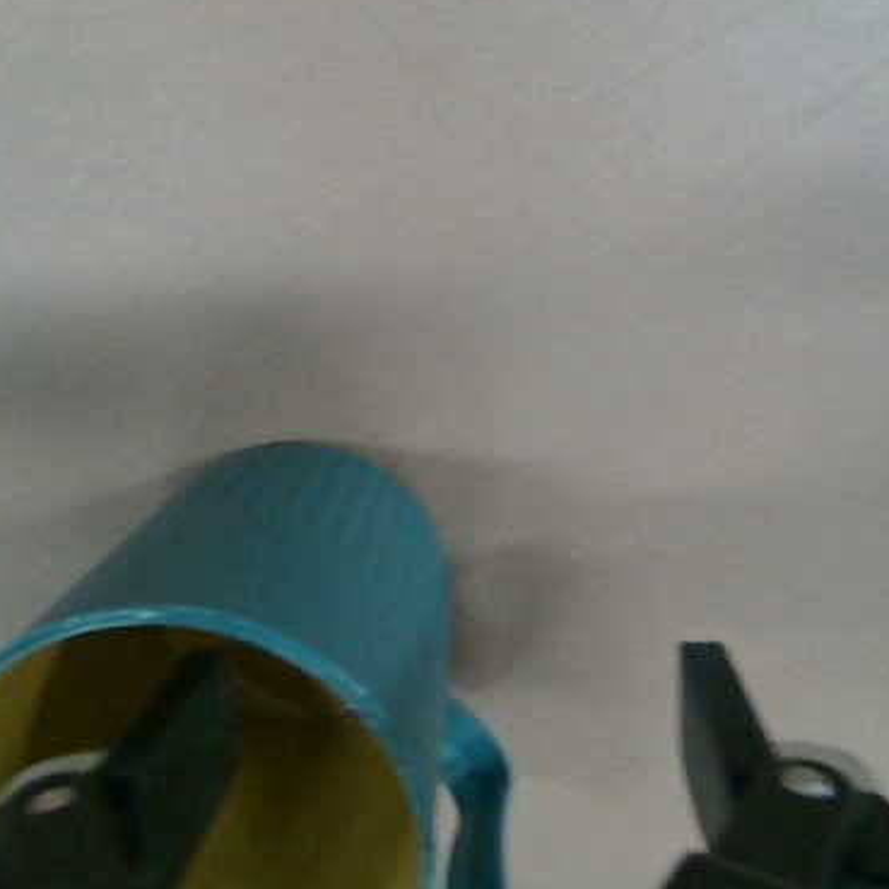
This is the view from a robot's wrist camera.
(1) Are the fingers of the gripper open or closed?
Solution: Open
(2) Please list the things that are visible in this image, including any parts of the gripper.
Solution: A mug, two gripper fingers and a pale surface
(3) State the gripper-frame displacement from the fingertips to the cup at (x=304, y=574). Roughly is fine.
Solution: My fingers reach the cup at (x=304, y=574) once I move 0.03 meters left, 0.02 meters up and 0.00 meters forward.
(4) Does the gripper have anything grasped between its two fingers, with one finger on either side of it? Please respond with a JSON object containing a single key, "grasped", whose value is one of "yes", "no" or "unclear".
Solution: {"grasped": "unclear"}
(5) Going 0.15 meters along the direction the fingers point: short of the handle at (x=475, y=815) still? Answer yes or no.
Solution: No
